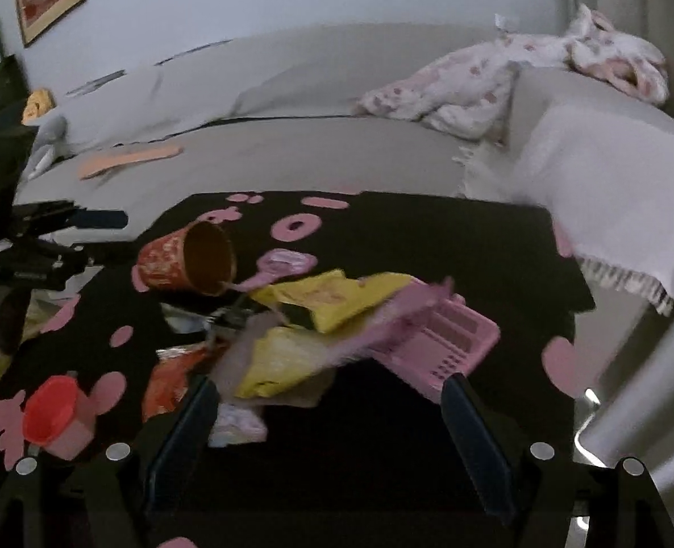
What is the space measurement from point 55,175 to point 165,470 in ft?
4.923

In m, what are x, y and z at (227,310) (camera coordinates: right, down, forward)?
(-0.085, 0.028, 0.263)

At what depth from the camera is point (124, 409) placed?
0.732ft

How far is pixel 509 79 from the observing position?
53.7cm

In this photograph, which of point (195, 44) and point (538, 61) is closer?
point (538, 61)

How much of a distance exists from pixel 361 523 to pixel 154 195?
0.729 m

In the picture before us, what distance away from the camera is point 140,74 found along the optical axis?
1.020 metres

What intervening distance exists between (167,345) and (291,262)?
0.132 m

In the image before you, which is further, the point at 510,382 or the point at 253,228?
the point at 253,228

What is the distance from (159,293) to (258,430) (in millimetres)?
222

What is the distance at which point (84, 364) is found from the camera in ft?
0.883

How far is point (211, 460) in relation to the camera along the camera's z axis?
185 millimetres

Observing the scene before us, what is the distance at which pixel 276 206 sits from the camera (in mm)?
447

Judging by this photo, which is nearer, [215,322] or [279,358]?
[279,358]

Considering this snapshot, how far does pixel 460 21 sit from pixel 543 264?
3.341ft

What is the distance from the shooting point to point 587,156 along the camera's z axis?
1.035 feet

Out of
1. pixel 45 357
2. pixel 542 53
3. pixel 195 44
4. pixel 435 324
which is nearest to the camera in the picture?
pixel 435 324

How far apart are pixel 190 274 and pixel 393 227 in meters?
0.206

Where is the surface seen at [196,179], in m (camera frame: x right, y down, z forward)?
(-0.290, -0.197, 0.672)

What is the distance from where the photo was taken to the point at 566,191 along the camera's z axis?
0.347 m

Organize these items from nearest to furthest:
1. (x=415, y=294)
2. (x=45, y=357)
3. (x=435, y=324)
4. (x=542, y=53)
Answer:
(x=415, y=294) < (x=435, y=324) < (x=45, y=357) < (x=542, y=53)

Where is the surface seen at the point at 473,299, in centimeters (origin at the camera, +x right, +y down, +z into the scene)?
(10.7, 1.9, 26.0)

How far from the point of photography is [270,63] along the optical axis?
2.979 feet
